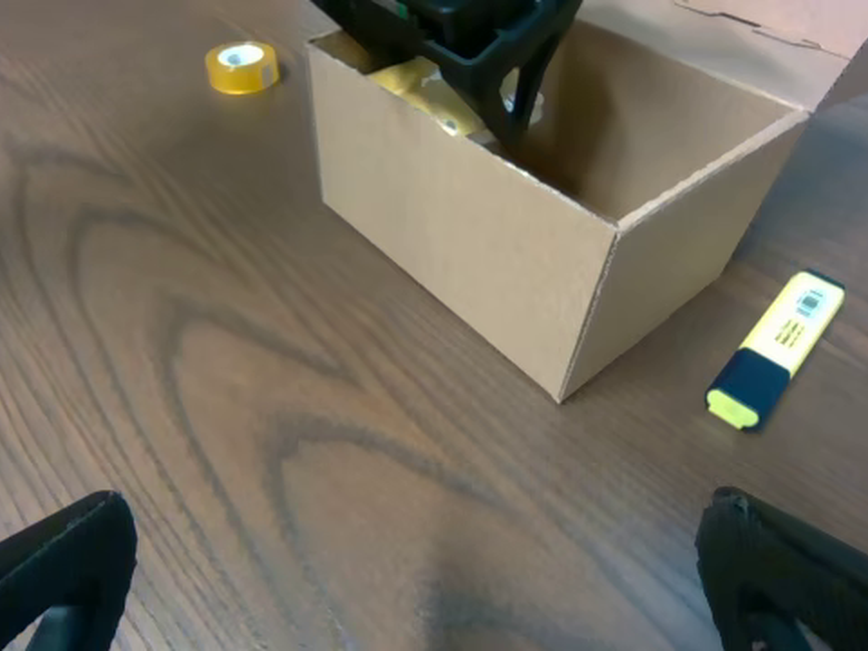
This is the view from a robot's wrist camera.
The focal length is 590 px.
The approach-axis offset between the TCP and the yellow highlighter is 14.9 cm.
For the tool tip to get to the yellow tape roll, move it 13.4 cm to the left, 6.7 cm up and 42.2 cm forward.
